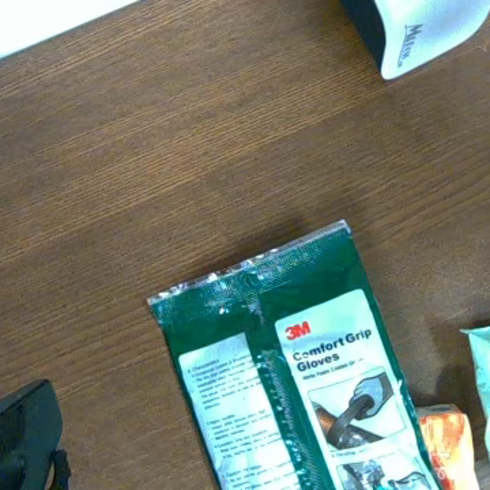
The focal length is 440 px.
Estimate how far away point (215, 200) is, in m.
0.316
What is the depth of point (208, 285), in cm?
28.9
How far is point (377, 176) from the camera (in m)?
0.319
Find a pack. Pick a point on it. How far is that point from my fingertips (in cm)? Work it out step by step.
Where the fingertips would meet: at (275, 402), depth ≈ 9.5 cm
Pack: at (293, 380), depth ≈ 27.3 cm
Forward = object depth - fingertip depth = 27.3 - 9.5 = 17.8 cm
Right of the fingertips ≈ 0.9 cm
Down from the fingertips ≈ 4.9 cm
Total distance = sqrt(forward^2 + right^2 + down^2) = sqrt(17.8^2 + 0.9^2 + 4.9^2) = 18.5 cm
